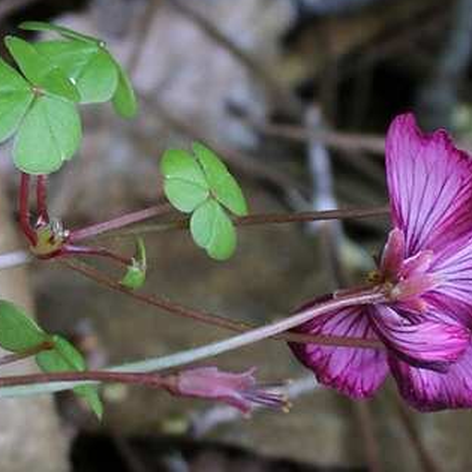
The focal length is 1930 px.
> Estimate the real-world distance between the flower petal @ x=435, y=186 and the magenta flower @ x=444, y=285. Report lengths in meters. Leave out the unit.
0.009
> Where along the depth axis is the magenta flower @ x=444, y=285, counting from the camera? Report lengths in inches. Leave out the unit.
6.4
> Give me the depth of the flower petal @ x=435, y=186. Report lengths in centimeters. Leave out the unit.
16.0
